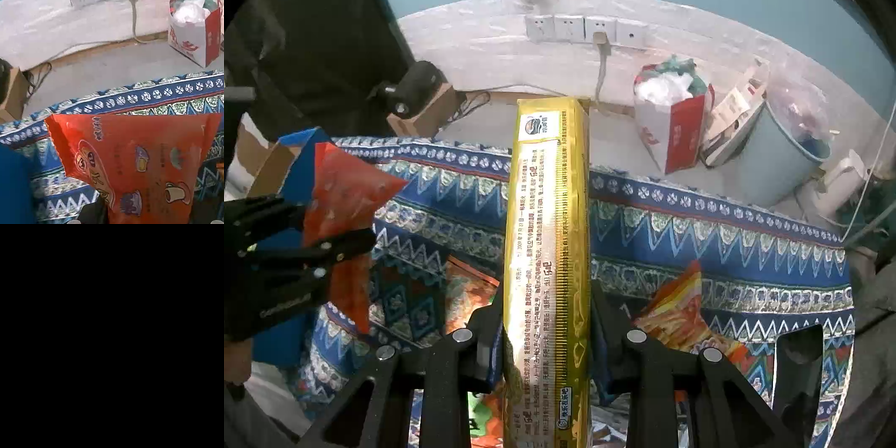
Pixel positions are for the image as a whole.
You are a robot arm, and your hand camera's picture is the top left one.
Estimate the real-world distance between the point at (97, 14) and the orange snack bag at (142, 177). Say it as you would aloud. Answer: seventy-five centimetres
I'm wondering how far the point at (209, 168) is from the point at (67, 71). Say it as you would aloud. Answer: seventy-six centimetres
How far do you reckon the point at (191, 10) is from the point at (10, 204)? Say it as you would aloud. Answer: sixty-five centimetres
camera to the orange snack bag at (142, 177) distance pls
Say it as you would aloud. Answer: eight centimetres
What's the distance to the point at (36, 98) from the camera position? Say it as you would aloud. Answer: eighty-two centimetres
